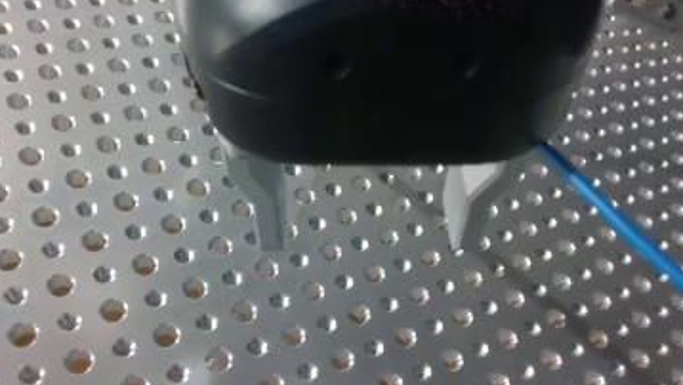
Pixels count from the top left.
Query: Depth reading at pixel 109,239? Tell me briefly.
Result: The depth is 8.4 inches.
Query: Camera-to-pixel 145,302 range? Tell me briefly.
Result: About 8.0 inches from the camera.
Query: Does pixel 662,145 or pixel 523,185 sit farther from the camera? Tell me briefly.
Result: I think pixel 662,145.
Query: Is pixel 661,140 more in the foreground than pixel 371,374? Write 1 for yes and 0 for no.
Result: 0
